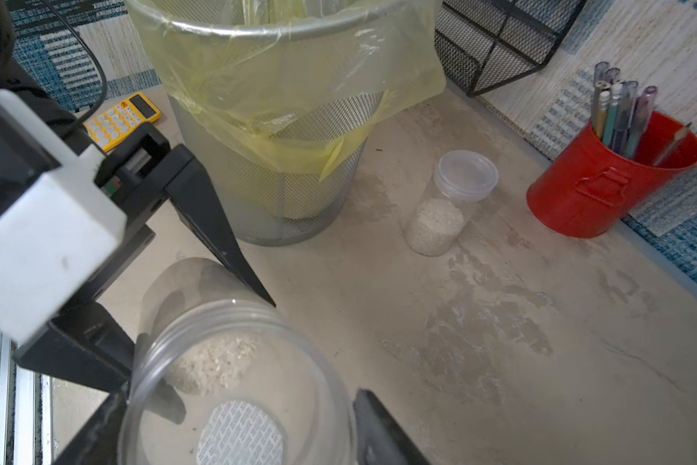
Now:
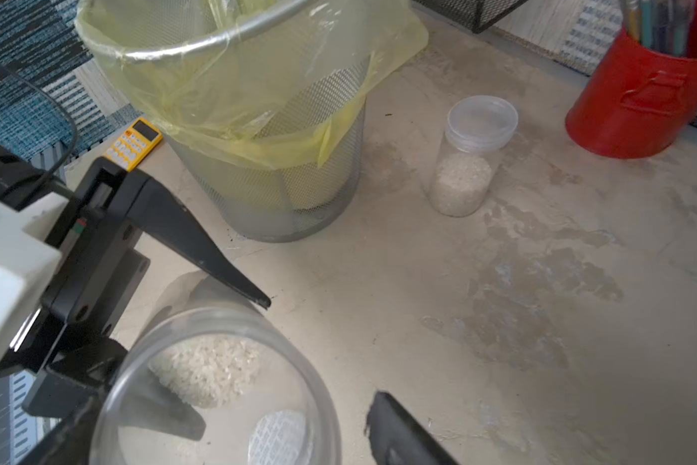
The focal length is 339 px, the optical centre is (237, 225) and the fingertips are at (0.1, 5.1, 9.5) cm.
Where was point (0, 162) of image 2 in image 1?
[31, 94]
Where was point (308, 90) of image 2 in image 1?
[330, 105]
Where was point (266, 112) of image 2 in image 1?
[289, 114]
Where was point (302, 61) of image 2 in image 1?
[335, 76]
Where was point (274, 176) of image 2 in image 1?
[277, 178]
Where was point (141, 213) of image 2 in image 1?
[179, 190]
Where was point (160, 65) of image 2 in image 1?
[205, 41]
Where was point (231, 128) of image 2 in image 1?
[252, 121]
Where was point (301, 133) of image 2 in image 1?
[314, 143]
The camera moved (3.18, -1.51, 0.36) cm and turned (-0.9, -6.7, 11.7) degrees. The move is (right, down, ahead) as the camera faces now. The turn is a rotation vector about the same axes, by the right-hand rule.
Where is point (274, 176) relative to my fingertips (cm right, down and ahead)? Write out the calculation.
Same point in image 1: (277, 178)
Lens distortion: small
Corrected for the turn = (277, 178) rotated by (0.9, 6.7, -11.7) degrees = (307, 160)
Shift in x = 307 - 274 = 33 px
Pixels from centre = 307 - 237 = 70 px
Depth = (focal length × move right - pixels from centre × move ahead) / shift = (339 × 3.18 - 70 × 0.36) / 33 = (1078.02 - 25.2) / 33 = 1052.82 / 33 = 31.9 cm
Right of the camera ≈ 3.4 cm
Down from the camera ≈ -4.4 cm
From the fingertips = (right, down, depth) - fingertips = (3.4, -4.4, 31.9) - (0.1, 5.1, 9.5) = (3.3, -9.5, 22.4) cm
Between the fingers? no
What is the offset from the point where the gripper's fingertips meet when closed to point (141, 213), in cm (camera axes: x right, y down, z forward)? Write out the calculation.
Same point in image 1: (179, 190)
Lens distortion: small
Corrected for the turn = (179, 190) rotated by (0.9, 6.7, -11.7) degrees = (213, 194)
Shift in x = 213 - 141 = 72 px
Pixels from centre = 213 - 237 = -24 px
Depth = (focal length × move right - pixels from centre × move ahead) / shift = (339 × 3.18 - (-24) × 0.36) / 72 = (1078.02 - (-8.64)) / 72 = 1086.66 / 72 = 15.1 cm
Right of the camera = (x - centre x) × depth / focal length = (141 - 237) × 15.1 / 339 = -4.3 cm
Down from the camera = (y - centre y) × depth / focal length = (213 - 225) × 15.1 / 339 = -0.5 cm
From the fingertips = (right, down, depth) - fingertips = (-4.3, -0.5, 15.1) - (0.1, 5.1, 9.5) = (-4.4, -5.6, 5.6) cm
Between the fingers? no
